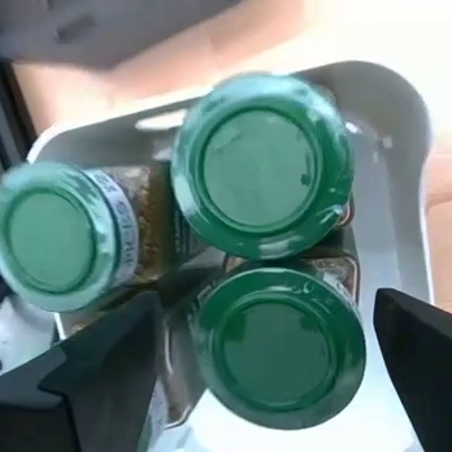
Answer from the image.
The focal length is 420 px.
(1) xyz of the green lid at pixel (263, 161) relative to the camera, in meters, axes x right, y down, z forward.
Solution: (0.009, -0.018, 0.097)
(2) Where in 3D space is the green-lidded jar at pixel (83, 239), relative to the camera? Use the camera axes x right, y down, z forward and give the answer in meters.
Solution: (-0.038, 0.000, 0.114)
